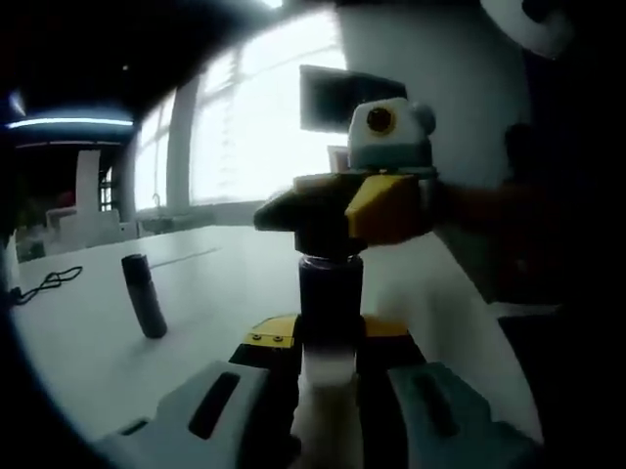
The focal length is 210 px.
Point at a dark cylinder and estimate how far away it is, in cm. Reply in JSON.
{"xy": [331, 283], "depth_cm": 9.4}
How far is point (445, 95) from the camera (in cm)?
90.9
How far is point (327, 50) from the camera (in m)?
1.203
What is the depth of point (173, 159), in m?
2.031
